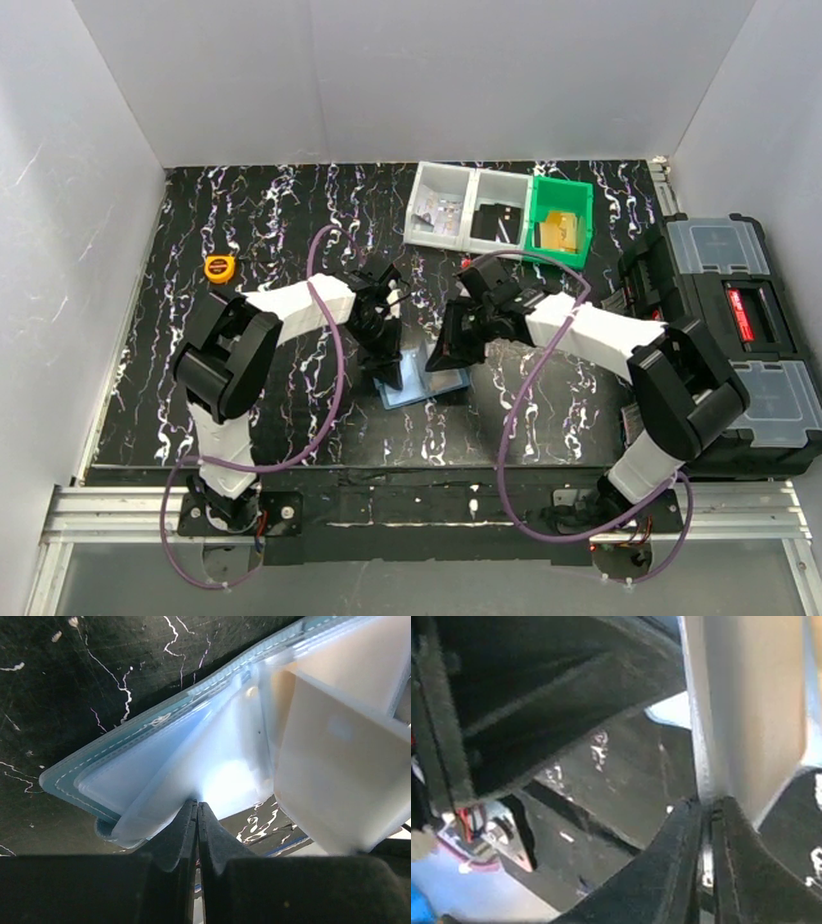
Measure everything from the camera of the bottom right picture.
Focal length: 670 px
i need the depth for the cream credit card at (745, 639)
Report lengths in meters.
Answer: 0.139
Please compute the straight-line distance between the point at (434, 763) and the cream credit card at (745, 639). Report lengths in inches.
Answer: 3.0
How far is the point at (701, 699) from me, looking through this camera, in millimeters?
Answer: 129
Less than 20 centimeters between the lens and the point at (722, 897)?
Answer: yes
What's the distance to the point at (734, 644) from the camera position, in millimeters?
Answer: 135
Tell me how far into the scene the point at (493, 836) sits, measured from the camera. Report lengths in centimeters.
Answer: 48.3
